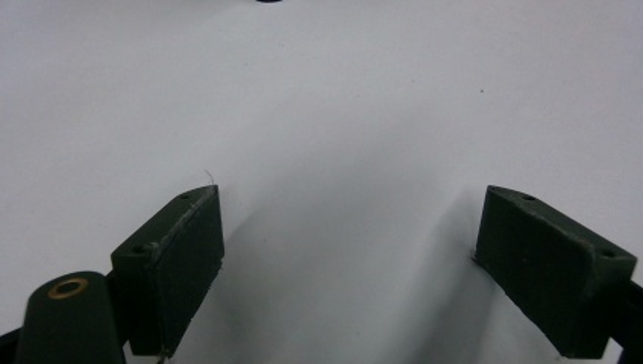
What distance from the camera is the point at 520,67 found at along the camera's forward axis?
0.145m

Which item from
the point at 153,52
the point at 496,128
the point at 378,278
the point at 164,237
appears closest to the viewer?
the point at 164,237

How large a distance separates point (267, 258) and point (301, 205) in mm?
21

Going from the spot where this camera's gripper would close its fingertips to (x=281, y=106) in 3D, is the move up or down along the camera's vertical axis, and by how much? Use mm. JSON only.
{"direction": "up", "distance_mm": 39}

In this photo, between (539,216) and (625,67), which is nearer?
(539,216)

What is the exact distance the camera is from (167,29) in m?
0.157

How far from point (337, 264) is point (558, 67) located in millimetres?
132

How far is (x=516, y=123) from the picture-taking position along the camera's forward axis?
131 millimetres

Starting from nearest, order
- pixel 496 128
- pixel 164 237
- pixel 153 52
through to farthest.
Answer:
pixel 164 237 < pixel 496 128 < pixel 153 52

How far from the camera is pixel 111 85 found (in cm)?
14.2

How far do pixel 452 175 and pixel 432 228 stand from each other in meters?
0.023

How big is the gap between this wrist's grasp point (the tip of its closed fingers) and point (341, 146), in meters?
0.025

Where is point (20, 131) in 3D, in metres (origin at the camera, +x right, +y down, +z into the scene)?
(-0.109, -0.018, 0.118)

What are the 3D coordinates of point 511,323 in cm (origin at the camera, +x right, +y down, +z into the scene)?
(4.9, 3.7, 8.4)

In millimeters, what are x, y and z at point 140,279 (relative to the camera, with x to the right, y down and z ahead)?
(-34, 18, 62)

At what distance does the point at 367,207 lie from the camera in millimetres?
115

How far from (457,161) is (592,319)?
69 mm

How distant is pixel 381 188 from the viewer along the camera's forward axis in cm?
11.9

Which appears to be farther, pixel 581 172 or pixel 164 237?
pixel 581 172

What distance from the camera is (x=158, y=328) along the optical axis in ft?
0.211

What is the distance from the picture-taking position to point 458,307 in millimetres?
100

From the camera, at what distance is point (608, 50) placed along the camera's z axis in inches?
5.86

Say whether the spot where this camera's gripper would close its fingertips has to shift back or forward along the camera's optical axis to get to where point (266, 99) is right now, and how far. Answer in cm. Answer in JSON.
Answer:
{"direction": "forward", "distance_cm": 2.4}

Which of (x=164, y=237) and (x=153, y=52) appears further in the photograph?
(x=153, y=52)

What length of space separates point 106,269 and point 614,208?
164 millimetres

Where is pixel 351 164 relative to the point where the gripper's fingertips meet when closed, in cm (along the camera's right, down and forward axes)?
(0.1, -1.4, 1.0)

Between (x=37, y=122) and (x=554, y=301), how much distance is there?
18.2cm
